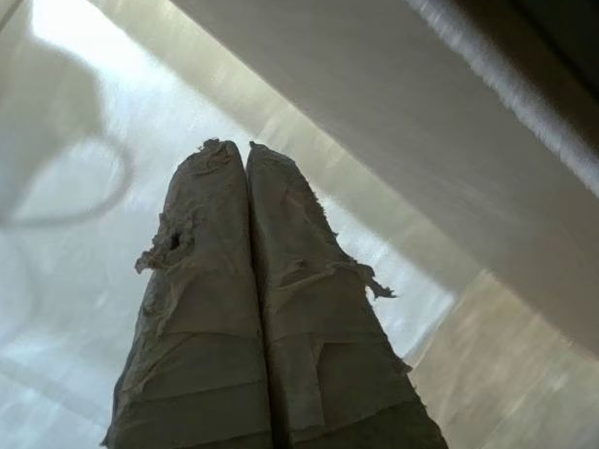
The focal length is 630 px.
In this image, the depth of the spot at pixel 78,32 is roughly 46 cm.
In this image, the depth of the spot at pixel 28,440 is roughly 56 cm.
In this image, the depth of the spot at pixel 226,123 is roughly 53 cm.
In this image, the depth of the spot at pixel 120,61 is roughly 48 cm.
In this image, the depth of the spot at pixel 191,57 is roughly 50 cm.
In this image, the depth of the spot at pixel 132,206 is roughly 52 cm.
